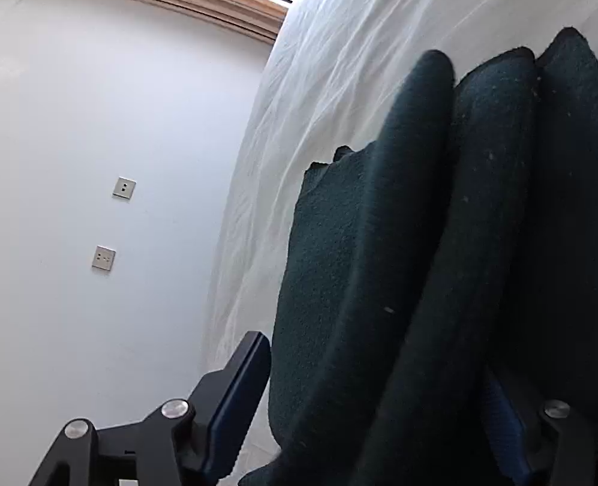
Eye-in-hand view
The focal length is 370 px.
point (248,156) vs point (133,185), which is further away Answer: point (133,185)
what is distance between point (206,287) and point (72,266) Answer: 0.60 m
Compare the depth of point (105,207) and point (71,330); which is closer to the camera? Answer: point (71,330)
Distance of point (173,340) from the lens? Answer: 1.40 m
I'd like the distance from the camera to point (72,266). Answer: 1.33 m
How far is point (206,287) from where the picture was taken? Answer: 1.53 m
